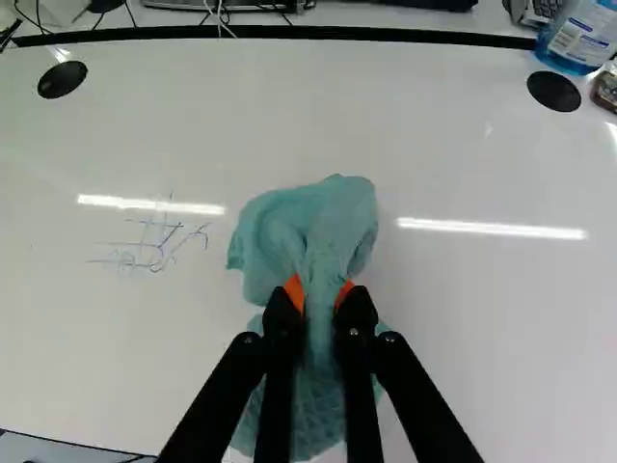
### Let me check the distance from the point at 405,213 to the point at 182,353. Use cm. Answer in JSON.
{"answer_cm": 31}

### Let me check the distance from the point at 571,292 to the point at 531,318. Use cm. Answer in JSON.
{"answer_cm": 6}

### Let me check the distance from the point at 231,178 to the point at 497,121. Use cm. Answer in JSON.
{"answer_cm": 40}

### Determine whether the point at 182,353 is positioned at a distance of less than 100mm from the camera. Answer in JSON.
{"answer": false}

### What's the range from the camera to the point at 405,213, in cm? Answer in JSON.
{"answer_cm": 30}

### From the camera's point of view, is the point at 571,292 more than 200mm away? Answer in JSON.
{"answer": true}

